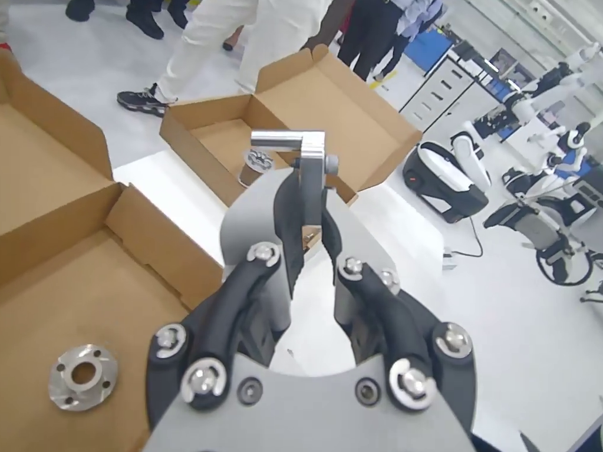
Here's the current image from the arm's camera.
For a 3 cm opening, is the round metal flange at column 83, row 375 narrow enough? (yes/no)
=> no
